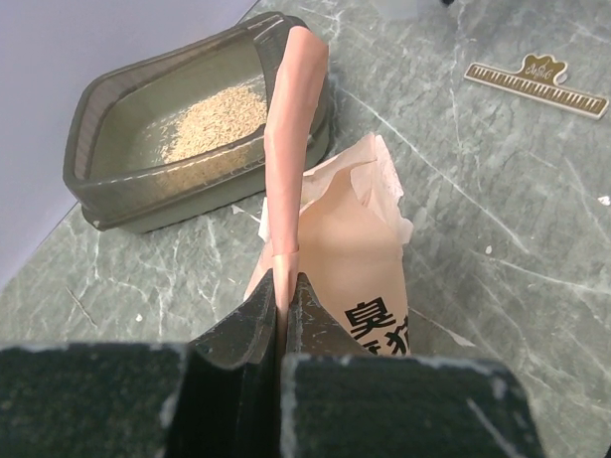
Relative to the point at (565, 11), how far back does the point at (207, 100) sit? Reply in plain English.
Around 16.2 centimetres, I think.

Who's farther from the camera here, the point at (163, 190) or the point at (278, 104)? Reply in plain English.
The point at (163, 190), by depth.

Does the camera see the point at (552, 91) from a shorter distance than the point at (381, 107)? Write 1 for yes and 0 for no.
1

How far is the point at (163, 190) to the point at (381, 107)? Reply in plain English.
approx 28.4 centimetres

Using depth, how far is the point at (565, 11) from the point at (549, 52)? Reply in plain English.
6.7 centimetres

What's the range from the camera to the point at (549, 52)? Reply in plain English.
About 43.6 centimetres.

